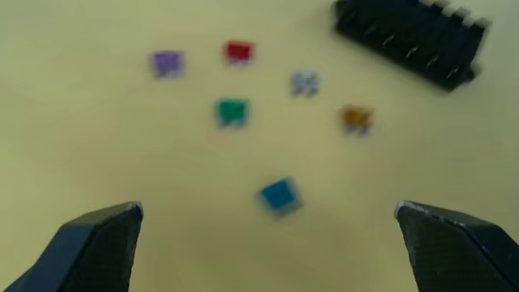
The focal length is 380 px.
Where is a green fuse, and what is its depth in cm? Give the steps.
Location: (232, 110)
Endpoints: (218, 112), (247, 112)
Span in the image = 247 − 218 = 29 px
Physical span ≈ 1.8 cm
Distance = focal length × physical span ÷ span in the image = 380 × 1.8 ÷ 29 = 23.6 cm
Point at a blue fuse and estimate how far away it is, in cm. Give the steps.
Location: (278, 194)
Endpoints: (274, 183), (288, 212)
Span in the image = √((288 − 274)² + (212 − 183)²) = 32 px
Physical span ≈ 1.7 cm
Distance = focal length × physical span ÷ span in the image = 380 × 1.7 ÷ 32 = 20.2 cm
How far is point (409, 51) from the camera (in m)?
0.249
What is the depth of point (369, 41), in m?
0.253
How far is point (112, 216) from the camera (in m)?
0.083
